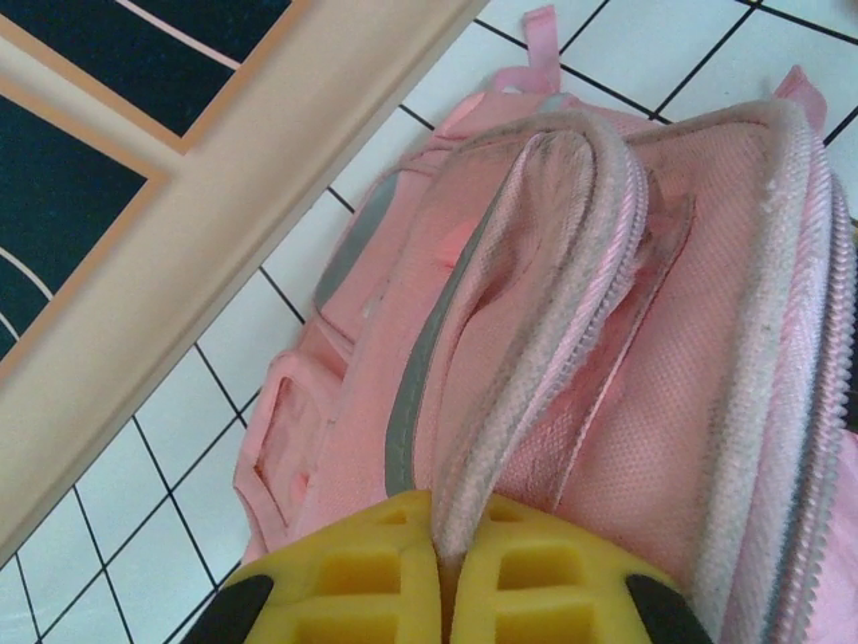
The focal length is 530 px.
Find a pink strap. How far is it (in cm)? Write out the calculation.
Position in the image: (797, 87)
Opposite edges: (784, 78), (826, 114)
Apparent size = √((826 − 784)² + (114 − 78)²) = 55 px
Physical size ≈ 3.5 cm
Distance from the camera = focal length × physical size ÷ apparent size = 530 × 3.5 ÷ 55 = 33.7 cm
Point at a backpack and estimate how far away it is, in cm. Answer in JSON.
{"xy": [582, 315], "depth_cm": 7.9}
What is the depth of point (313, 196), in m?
0.500
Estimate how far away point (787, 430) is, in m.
0.073
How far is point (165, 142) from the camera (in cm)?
41.7
